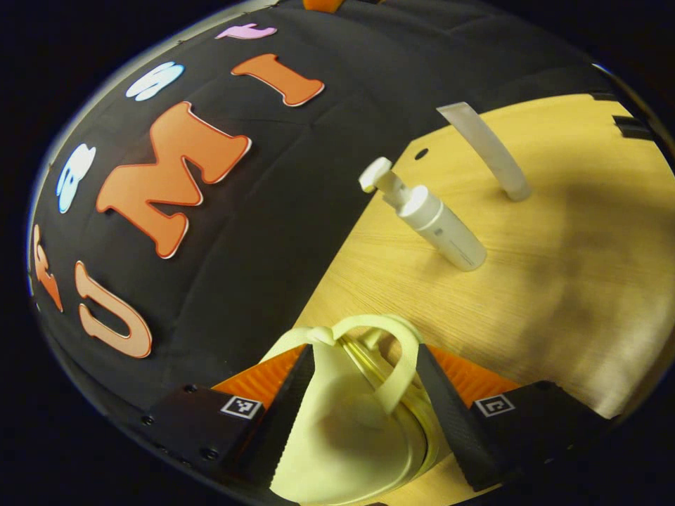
- Distance from point (x=277, y=415) to the white tube at (x=486, y=152)? Give it in mm. Return JSON.
- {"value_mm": 316}
- What's the distance to point (x=328, y=220) from the camera position? Give it in mm. Return JSON.
- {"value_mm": 641}
- Please report the distance between the lens and the white pump bottle at (x=436, y=225). Give it in mm. Return JSON.
- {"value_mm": 200}
- the depth at the white tube at (x=486, y=152)? Give it in mm. Return JSON.
- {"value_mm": 194}
- How far is point (x=264, y=115) from where the picture was taken? Give it in mm. Return JSON.
- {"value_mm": 474}
- Now find how far point (x=328, y=220) is from the white pump bottle at (x=436, y=225). Give it in mm. Return JSON.
- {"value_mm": 464}
- Can you tell how far point (x=517, y=223) is from the camera? Give it in mm. Return JSON.
- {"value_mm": 219}
